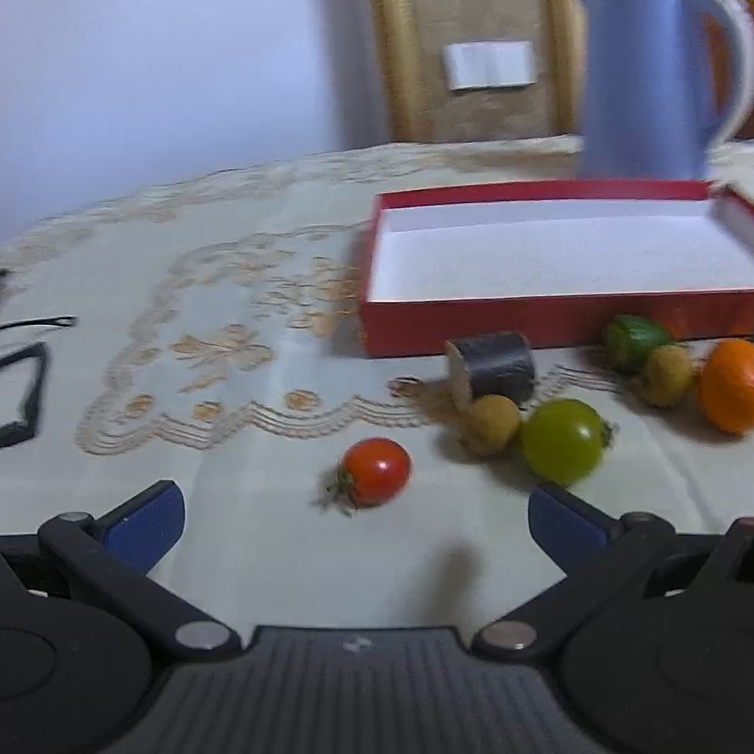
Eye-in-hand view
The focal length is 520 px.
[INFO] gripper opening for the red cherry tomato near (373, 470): 2.6 cm
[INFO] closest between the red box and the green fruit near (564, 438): The green fruit
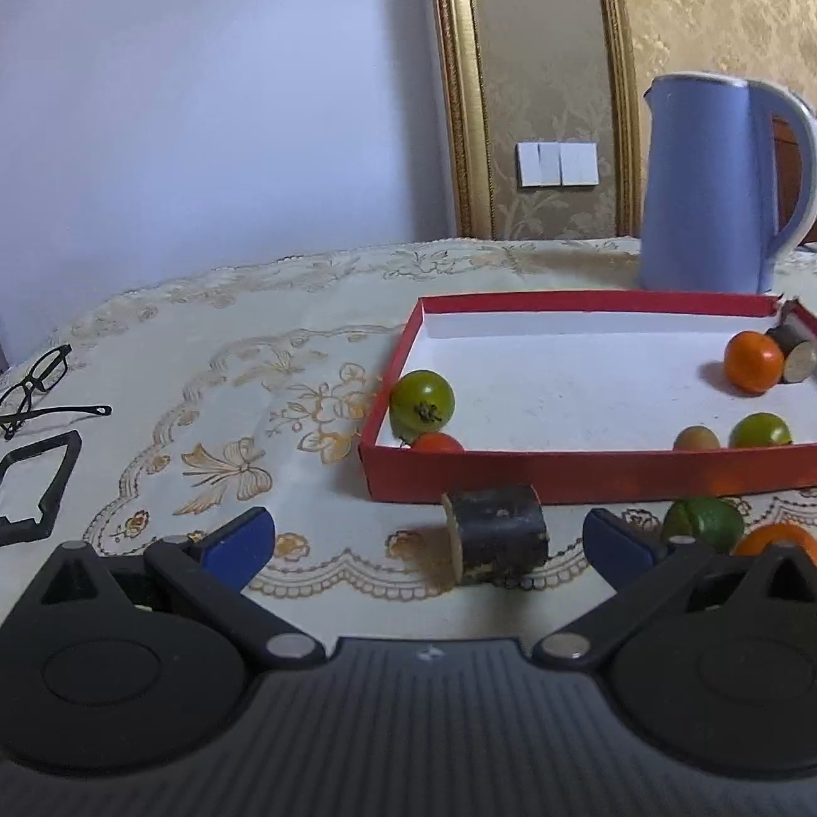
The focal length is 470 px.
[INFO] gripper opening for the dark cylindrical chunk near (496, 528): 3.4 cm
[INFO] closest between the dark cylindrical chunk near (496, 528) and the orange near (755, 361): The dark cylindrical chunk
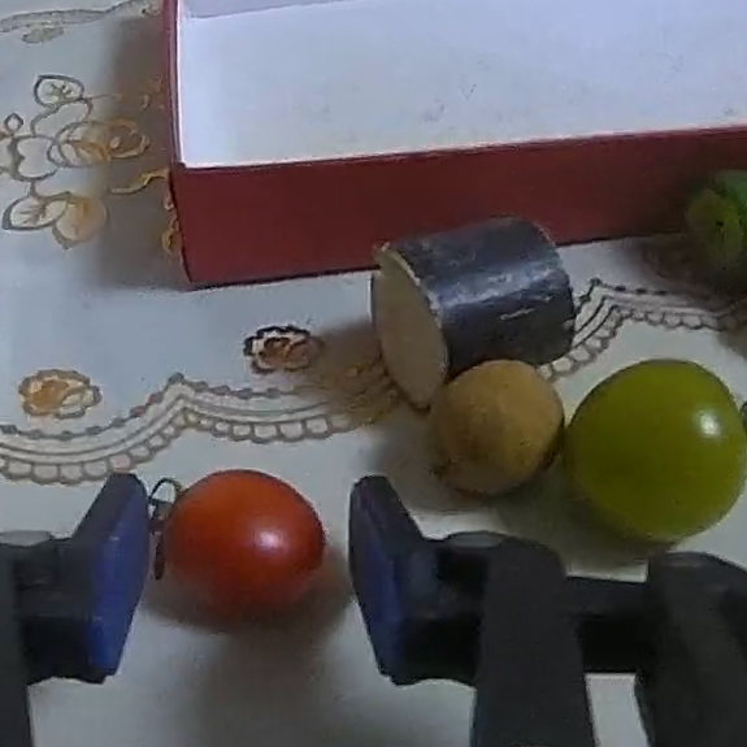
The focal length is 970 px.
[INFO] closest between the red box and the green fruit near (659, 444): The green fruit
